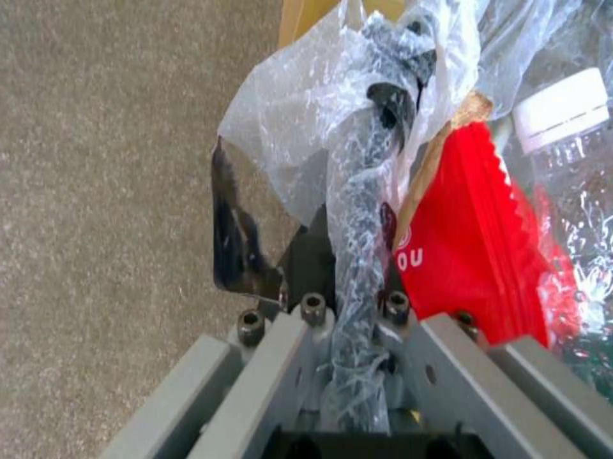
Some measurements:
Input: Is the camera more than 60 centimetres away from the spot at column 165, row 230?
[A] Yes
[B] No
Output: [B]
Input: Which is the far one, the spot at column 362, row 222 or the spot at column 105, row 369?
[A] the spot at column 105, row 369
[B] the spot at column 362, row 222
Output: [A]
Input: the depth at the spot at column 146, row 354?
[A] 28.7 centimetres
[B] 57.4 centimetres
Output: [A]
Input: Out of the spot at column 41, row 160 and the spot at column 303, row 182, which one is the farther away?
[A] the spot at column 303, row 182
[B] the spot at column 41, row 160
Output: [B]
Input: distance from camera to the spot at column 112, row 207?
[A] 65.4 centimetres
[B] 141.7 centimetres
[C] 30.2 centimetres
[D] 306.8 centimetres
Output: [C]
Input: How far is the spot at column 362, row 222 located from the spot at column 112, row 207?
[A] 28.6 centimetres
[B] 107.1 centimetres
[C] 44.4 centimetres
[D] 69.0 centimetres
Output: [A]
